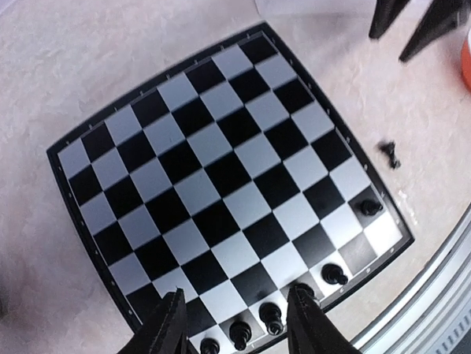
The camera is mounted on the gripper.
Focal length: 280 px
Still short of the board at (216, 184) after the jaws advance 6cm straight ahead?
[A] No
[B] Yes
[B] Yes
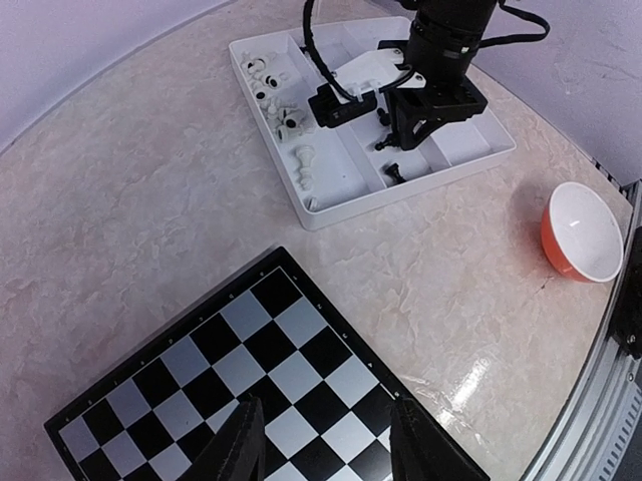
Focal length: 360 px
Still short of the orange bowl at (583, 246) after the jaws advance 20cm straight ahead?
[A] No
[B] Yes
[B] Yes
